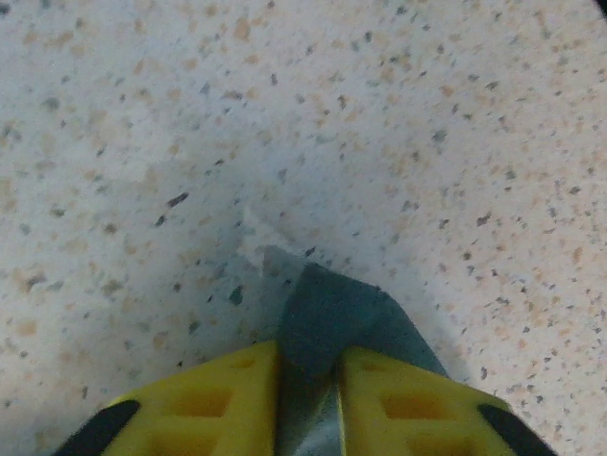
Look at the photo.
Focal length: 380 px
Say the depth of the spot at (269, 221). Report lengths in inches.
3.6 inches
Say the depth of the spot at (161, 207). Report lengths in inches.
3.3 inches
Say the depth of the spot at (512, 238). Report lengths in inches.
4.5 inches
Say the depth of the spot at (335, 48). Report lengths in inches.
3.7 inches
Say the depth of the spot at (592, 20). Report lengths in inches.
4.7 inches
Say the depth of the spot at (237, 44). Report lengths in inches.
3.4 inches
